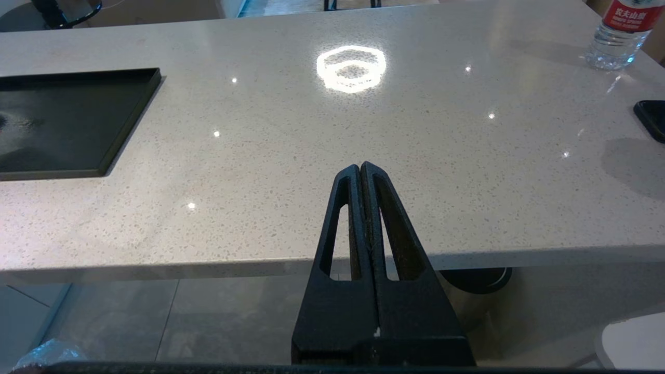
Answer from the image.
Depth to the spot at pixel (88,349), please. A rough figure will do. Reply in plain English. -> The camera is 107 centimeters from the spot at pixel (88,349).
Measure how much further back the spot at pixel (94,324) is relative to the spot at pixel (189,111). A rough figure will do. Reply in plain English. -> My estimate is 62 centimeters.
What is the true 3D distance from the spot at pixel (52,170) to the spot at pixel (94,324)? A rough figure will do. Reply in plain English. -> approx 97 centimeters
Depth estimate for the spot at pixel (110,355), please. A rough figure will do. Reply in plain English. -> The spot at pixel (110,355) sits about 106 centimeters away.
